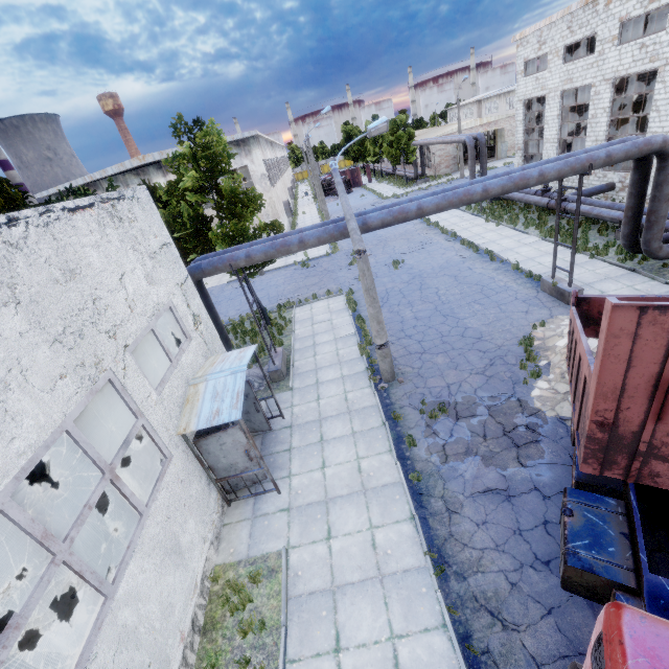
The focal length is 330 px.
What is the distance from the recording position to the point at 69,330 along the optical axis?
554cm

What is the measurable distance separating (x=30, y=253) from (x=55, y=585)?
8402mm

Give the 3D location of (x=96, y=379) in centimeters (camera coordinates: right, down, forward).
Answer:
(-415, 79, 583)

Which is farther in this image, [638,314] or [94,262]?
[94,262]

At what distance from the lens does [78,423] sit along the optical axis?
12.9 meters

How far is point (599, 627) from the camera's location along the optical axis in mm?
3143

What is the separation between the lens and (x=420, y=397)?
1084cm

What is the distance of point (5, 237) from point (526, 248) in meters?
21.4

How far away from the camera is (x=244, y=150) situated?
2862 cm

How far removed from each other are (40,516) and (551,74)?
3741 centimetres

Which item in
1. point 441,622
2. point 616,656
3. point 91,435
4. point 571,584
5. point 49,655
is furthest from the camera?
point 91,435

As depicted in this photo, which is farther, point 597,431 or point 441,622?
point 441,622

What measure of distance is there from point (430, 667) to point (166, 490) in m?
5.71

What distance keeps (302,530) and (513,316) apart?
11206 mm

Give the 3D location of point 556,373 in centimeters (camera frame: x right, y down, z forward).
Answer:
(673, 119, 1013)

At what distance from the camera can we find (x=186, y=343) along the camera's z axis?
9.47 meters

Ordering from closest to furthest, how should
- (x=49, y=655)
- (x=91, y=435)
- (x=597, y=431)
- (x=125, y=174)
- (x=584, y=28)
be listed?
(x=597, y=431) → (x=49, y=655) → (x=91, y=435) → (x=584, y=28) → (x=125, y=174)

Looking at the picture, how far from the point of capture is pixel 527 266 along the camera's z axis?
17.1 metres

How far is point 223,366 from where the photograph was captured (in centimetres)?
934

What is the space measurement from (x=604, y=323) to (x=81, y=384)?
7236mm

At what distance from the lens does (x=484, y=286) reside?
643 inches

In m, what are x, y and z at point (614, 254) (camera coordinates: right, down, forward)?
(13.26, -3.79, 15.86)

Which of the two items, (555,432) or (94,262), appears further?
(555,432)
